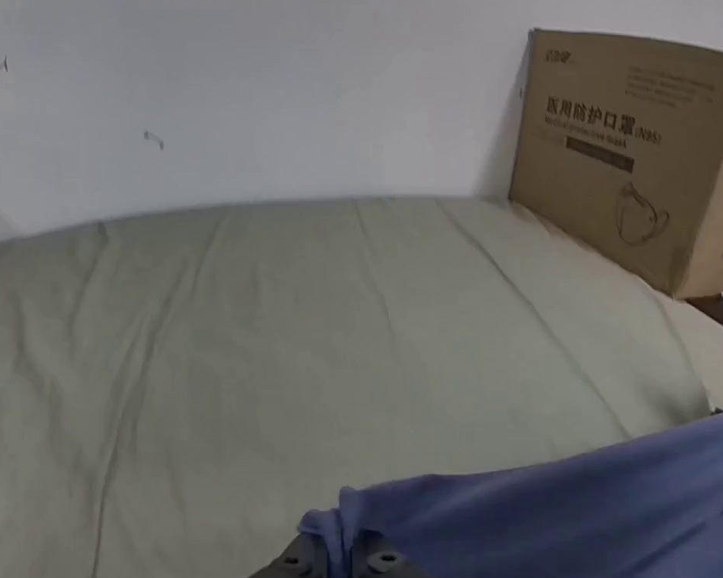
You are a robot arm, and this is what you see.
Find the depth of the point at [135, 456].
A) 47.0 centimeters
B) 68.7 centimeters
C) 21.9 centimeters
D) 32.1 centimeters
D
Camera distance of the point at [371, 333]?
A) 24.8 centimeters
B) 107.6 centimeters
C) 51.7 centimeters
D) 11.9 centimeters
C
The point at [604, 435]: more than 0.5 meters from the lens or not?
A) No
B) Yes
A
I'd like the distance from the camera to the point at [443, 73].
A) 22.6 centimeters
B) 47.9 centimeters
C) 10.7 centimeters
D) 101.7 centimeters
D
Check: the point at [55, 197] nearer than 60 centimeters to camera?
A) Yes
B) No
B
